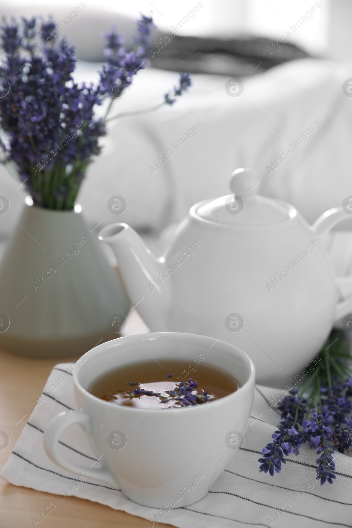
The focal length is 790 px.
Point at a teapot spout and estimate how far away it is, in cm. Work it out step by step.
Position in the image: (140, 274)
Opposite edges: (116, 223), (166, 330)
Apparent size = √((166 - 116)² + (330 - 223)²) = 118 px
Physical size ≈ 8.4 cm
Depth = focal length · physical size / apparent size = 790 · 8.4 / 118 = 56.2 cm
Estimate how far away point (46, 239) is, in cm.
57.9
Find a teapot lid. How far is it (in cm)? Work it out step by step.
Position in the image: (245, 204)
Opposite edges: (197, 207), (294, 207)
Apparent size = 294 - 197 = 97 px
Physical size ≈ 6.9 cm
Depth = focal length · physical size / apparent size = 790 · 6.9 / 97 = 56.2 cm
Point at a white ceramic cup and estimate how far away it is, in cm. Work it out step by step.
Position in the image: (158, 433)
Opposite edges: (47, 454), (253, 394)
Apparent size = √((253 - 47)² + (454 - 394)²) = 215 px
Physical size ≈ 11.4 cm
Depth = focal length · physical size / apparent size = 790 · 11.4 / 215 = 41.9 cm
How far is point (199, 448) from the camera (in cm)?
41.0
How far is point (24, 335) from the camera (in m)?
0.570
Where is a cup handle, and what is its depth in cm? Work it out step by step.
Position in the image: (54, 445)
Opposite edges: (53, 417), (114, 486)
Apparent size = √((114 - 53)² + (486 - 417)²) = 92 px
Physical size ≈ 4.8 cm
Depth = focal length · physical size / apparent size = 790 · 4.8 / 92 = 41.2 cm
